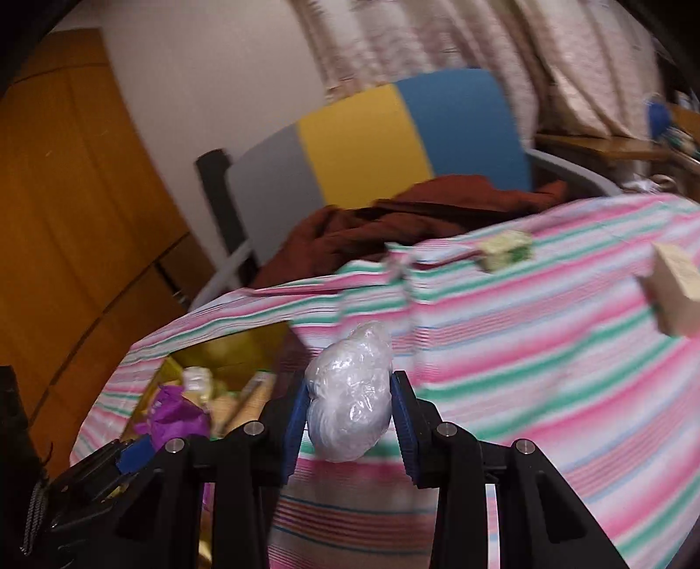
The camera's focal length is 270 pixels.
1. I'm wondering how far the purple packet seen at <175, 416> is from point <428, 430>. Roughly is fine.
about 10 cm
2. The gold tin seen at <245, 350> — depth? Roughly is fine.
about 34 cm
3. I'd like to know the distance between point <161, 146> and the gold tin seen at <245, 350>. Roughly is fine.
about 148 cm
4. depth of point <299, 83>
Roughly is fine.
about 86 cm
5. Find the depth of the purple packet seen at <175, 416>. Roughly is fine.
about 9 cm
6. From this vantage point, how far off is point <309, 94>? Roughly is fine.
about 88 cm
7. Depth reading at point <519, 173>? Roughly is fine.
about 72 cm
